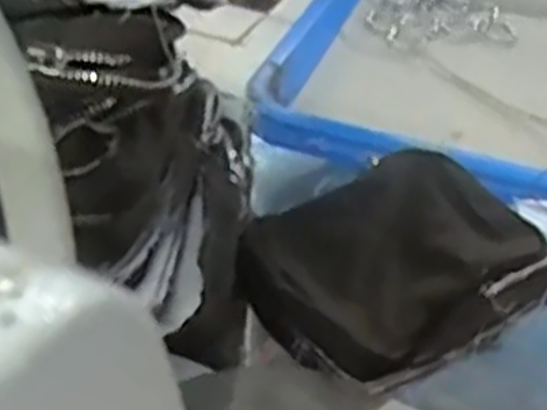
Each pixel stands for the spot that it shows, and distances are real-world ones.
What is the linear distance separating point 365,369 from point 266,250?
0.075 m

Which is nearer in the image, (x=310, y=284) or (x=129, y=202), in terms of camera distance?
(x=129, y=202)

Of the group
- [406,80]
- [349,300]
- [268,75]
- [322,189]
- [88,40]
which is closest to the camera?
[88,40]

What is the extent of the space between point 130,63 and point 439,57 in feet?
1.175

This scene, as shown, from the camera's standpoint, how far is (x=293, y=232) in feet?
1.451

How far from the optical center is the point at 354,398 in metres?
0.389

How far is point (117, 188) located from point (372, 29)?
0.384 metres

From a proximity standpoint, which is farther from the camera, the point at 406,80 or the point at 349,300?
the point at 406,80

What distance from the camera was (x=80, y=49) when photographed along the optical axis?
31.8 cm

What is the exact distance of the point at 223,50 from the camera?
0.652 m

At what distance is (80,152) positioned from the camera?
0.345 m

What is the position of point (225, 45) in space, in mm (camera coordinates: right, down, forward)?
(-33, -111, 653)

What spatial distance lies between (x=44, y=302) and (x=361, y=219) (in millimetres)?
392

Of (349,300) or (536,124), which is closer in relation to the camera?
(349,300)

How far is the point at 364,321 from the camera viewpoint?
15.94 inches

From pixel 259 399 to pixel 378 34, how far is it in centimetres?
34.1

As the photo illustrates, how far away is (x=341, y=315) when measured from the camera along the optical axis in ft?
1.323

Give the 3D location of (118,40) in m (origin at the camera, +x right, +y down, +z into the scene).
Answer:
(-0.053, -0.056, 0.322)

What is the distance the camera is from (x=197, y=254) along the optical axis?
373 millimetres

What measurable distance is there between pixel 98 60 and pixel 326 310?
0.153 metres

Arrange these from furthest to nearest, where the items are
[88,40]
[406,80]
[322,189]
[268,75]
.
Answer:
[406,80] > [268,75] > [322,189] > [88,40]

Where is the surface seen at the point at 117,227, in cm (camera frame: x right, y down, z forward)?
(-5.5, 0.8, 33.1)

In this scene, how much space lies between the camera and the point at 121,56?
1.060ft
